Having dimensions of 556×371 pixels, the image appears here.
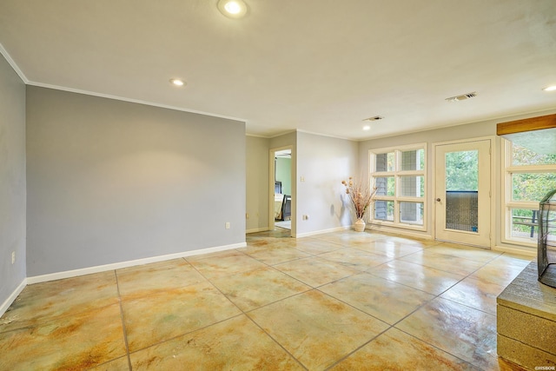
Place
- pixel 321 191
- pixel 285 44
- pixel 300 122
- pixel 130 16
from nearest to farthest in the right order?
pixel 130 16
pixel 285 44
pixel 300 122
pixel 321 191

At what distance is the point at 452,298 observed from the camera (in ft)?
8.24

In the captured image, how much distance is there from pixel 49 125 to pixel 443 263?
569cm

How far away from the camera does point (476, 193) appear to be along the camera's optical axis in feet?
15.2

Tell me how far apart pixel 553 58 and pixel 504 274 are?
2.57m

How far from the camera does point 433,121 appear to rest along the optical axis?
183 inches

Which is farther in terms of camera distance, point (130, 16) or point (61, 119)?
point (61, 119)

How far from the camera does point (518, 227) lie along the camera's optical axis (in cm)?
427

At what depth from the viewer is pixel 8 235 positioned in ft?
7.80

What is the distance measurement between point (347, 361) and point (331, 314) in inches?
23.2

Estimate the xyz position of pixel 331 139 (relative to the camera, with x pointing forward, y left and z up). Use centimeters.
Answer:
(602, -133, 115)

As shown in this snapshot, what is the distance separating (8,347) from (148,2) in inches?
105

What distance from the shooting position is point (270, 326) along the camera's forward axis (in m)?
2.03

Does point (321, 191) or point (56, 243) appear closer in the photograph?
point (56, 243)

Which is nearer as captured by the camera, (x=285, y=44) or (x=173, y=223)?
(x=285, y=44)

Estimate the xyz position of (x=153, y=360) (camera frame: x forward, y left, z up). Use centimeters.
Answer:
(165, 85, -119)

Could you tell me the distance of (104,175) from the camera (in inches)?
130

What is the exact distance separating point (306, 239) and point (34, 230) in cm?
428

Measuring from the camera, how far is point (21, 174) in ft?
8.94

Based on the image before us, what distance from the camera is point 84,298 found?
8.28 ft

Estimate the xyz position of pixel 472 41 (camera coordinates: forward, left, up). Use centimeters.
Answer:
(201, -162, 120)

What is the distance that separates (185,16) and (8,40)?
165cm

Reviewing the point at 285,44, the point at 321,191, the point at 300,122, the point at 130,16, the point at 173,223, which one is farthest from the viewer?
the point at 321,191
